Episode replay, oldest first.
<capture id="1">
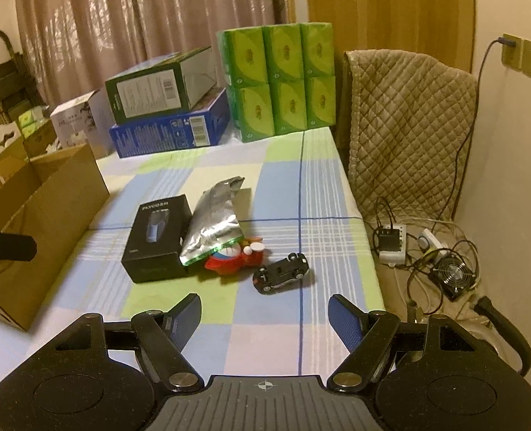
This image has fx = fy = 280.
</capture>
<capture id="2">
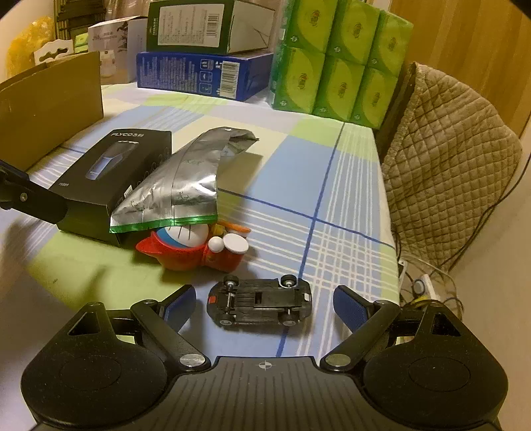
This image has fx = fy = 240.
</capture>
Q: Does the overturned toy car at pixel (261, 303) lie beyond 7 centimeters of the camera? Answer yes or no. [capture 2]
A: Yes
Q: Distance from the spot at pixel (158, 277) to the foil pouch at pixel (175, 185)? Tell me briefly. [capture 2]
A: About 7.0 centimeters apart.
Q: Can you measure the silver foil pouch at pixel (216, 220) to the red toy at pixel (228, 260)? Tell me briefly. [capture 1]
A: Around 5.0 centimeters, point to point.
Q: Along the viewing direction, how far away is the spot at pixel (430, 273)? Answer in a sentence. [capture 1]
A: That's 65.4 centimeters.
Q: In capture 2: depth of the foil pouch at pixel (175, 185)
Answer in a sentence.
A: Its depth is about 15.6 centimeters.
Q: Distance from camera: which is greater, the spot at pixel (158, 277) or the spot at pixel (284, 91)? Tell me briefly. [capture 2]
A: Farther: the spot at pixel (284, 91)
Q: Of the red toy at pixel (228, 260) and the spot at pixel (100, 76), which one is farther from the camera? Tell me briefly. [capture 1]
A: The spot at pixel (100, 76).
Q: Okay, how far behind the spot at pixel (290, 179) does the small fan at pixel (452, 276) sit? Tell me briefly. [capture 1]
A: Approximately 11.3 centimeters.
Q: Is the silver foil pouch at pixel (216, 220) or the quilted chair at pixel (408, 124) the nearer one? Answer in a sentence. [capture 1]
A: The nearer one is the silver foil pouch.
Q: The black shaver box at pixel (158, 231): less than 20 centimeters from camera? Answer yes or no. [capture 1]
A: No
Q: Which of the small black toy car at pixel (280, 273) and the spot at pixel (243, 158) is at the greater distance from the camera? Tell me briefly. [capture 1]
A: The spot at pixel (243, 158), by depth.
